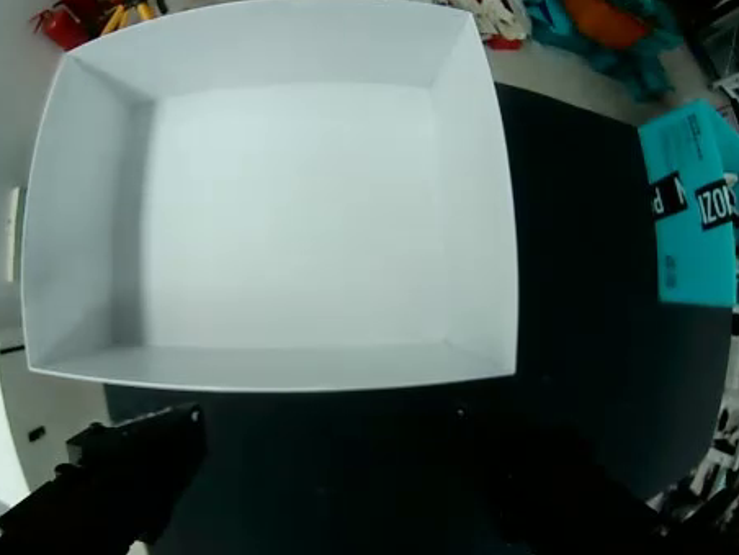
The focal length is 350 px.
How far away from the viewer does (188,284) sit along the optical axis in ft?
1.055

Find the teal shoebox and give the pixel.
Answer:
[695,218]

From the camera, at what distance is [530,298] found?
1.215ft

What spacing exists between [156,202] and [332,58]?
0.242 m

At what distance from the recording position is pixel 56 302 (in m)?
0.215

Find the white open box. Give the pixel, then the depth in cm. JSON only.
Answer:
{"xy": [491, 218], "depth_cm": 24.6}

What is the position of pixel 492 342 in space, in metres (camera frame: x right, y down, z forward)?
(0.094, 0.048, 0.246)

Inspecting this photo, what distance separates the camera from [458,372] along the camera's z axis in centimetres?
22.7

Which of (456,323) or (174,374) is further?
(456,323)

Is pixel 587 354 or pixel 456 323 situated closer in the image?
pixel 456 323

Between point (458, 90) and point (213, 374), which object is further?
point (458, 90)

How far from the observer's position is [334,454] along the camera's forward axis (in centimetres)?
33.6

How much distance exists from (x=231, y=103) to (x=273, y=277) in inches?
8.11

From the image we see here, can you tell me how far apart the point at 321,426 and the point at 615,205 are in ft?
1.594

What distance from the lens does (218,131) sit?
1.080ft

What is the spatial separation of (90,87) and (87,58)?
3.9cm

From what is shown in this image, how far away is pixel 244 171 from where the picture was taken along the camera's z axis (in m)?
0.332

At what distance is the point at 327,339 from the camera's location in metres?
0.339

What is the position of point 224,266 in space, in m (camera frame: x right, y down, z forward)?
(-0.145, -0.013, 0.327)
